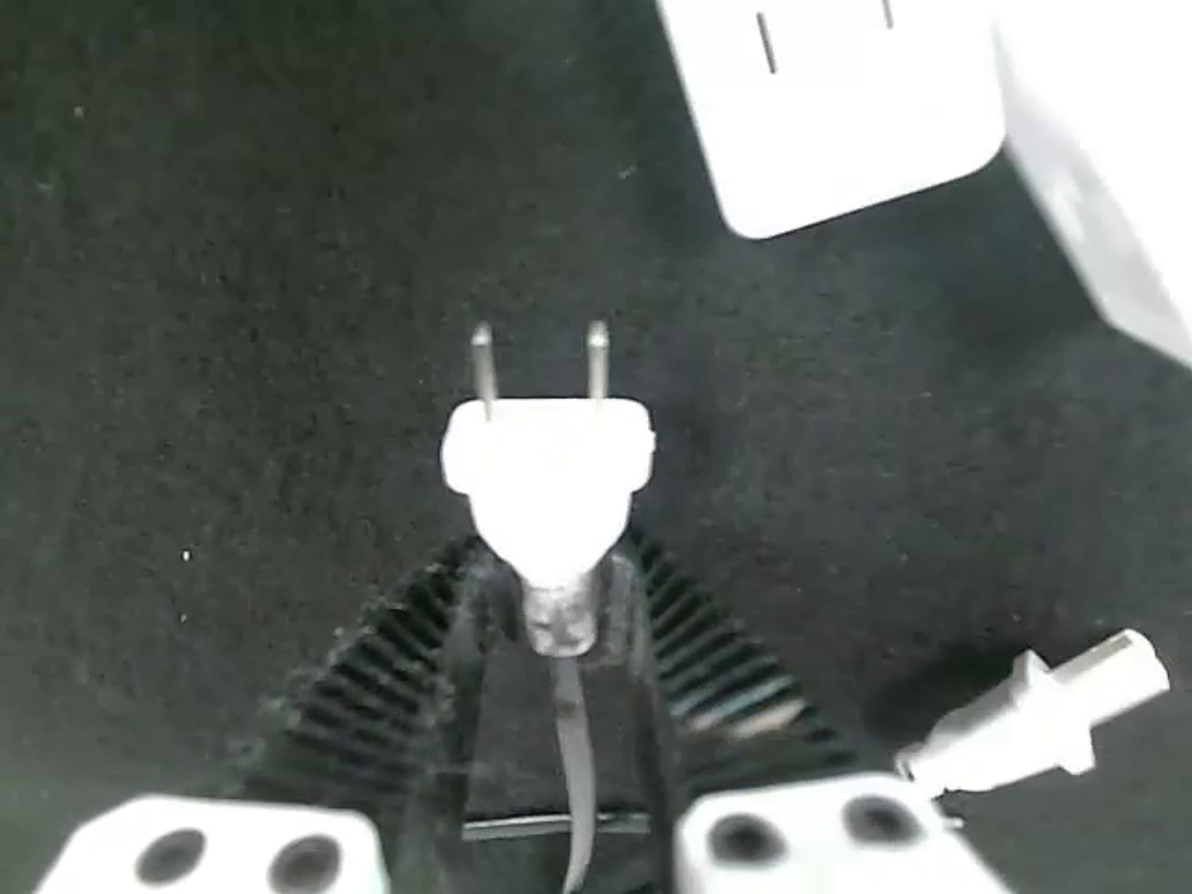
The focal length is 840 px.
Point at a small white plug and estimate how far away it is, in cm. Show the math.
Location: (1034, 708)
Endpoints: (956, 791), (1145, 639)
Size in pixels = √((1145 − 956)² + (791 − 639)²) = 243 px
True size ≈ 4.5 cm
Depth = focal length × true size / size in pixels = 840 × 4.5 / 243 = 15.6 cm
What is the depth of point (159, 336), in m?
0.14
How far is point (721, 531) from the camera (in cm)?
14.7
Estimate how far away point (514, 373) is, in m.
0.14
